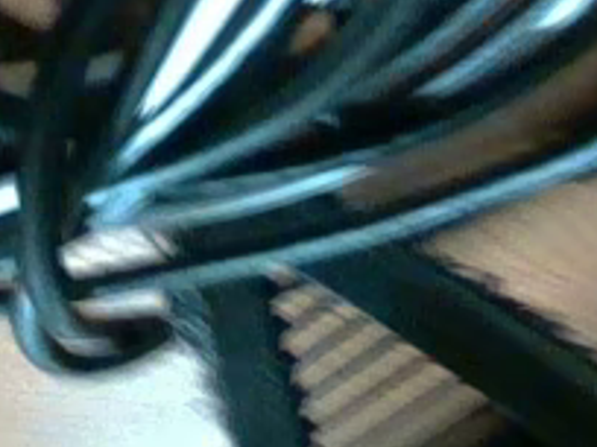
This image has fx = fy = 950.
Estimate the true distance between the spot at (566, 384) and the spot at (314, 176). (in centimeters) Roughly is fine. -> 4 centimeters.
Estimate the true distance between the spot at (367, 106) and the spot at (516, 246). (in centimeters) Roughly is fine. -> 12 centimeters.
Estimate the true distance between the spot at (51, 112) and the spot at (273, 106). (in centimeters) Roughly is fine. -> 3 centimeters.
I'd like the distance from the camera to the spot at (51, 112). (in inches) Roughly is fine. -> 4 inches.
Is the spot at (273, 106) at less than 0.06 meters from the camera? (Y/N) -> N.
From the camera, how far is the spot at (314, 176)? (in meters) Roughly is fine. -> 0.13 meters.
